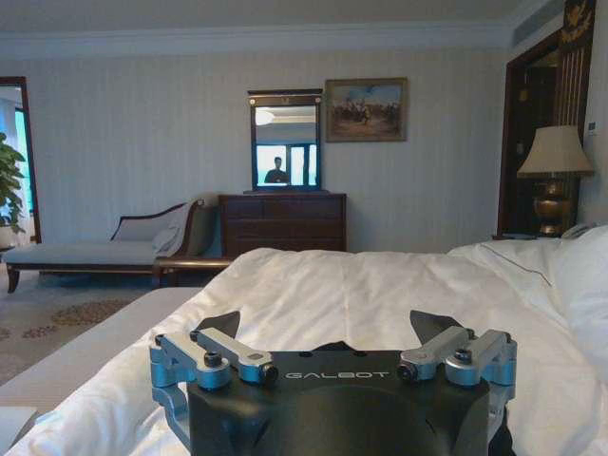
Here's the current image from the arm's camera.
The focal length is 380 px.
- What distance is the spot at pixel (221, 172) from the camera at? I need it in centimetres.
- 382.7 centimetres
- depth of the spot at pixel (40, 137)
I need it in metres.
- 3.874 metres
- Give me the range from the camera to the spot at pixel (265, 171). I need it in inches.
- 148.7 inches
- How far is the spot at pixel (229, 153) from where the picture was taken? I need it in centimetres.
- 379.9 centimetres
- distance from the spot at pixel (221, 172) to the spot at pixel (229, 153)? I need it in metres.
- 0.207 metres
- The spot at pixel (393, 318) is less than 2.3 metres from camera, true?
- yes
